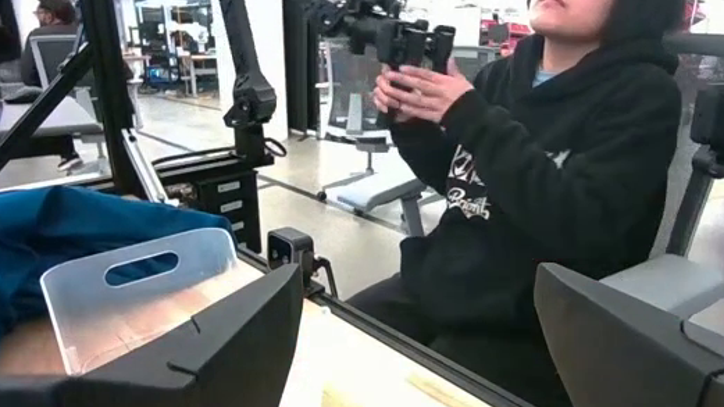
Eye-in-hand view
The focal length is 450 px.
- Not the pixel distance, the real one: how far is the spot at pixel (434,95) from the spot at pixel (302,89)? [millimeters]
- ~3267 mm
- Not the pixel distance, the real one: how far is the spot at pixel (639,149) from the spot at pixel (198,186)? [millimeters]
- ~720 mm
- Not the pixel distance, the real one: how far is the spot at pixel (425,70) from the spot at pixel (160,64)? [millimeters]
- ~4294 mm
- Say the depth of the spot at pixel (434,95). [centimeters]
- ~54.4 cm
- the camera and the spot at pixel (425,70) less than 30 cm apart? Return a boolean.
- false
